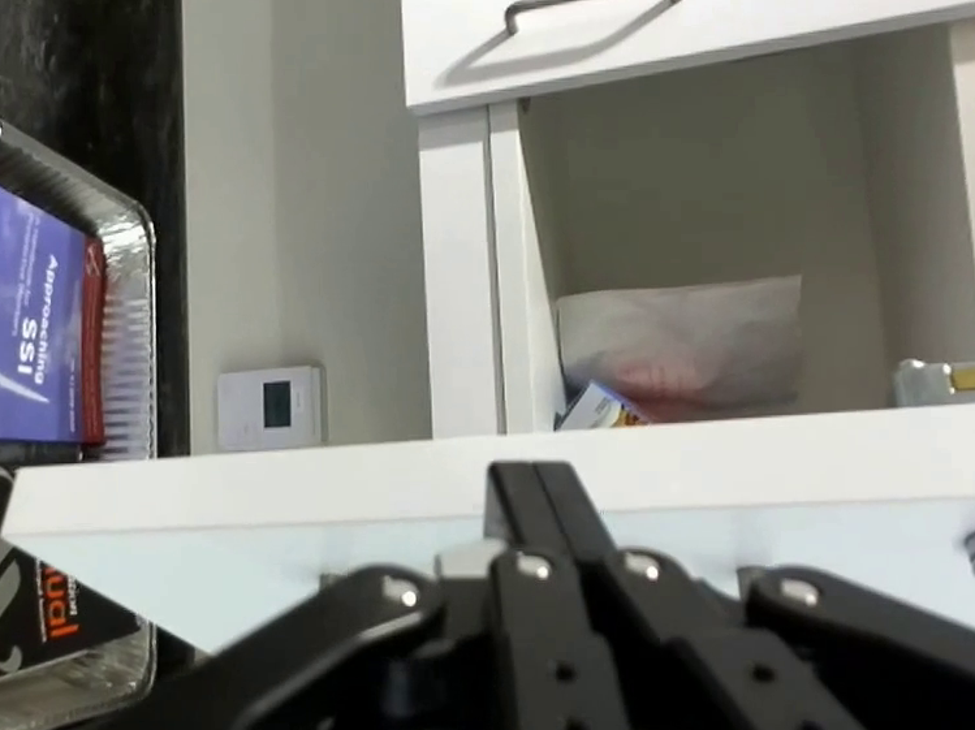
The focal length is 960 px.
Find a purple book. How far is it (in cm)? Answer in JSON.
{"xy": [20, 245], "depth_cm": 89.7}
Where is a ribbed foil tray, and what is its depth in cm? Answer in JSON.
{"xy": [90, 683], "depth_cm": 93.2}
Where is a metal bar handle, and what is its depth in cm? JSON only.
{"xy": [552, 0], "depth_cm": 59.6}
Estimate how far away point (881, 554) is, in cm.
19.1
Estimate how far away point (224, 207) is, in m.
1.078
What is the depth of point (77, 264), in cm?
100.3
